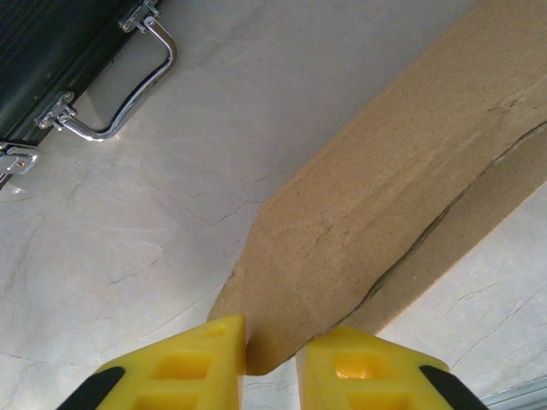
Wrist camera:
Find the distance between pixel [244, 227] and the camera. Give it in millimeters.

279 mm.

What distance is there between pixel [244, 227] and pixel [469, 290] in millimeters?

195 mm.

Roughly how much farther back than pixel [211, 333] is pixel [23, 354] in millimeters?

218 mm.

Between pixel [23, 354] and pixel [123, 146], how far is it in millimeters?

209 mm.

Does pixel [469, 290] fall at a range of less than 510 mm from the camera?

Yes.

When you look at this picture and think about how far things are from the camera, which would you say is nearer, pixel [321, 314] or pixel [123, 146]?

Pixel [321, 314].

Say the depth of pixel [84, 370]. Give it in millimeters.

296 mm.

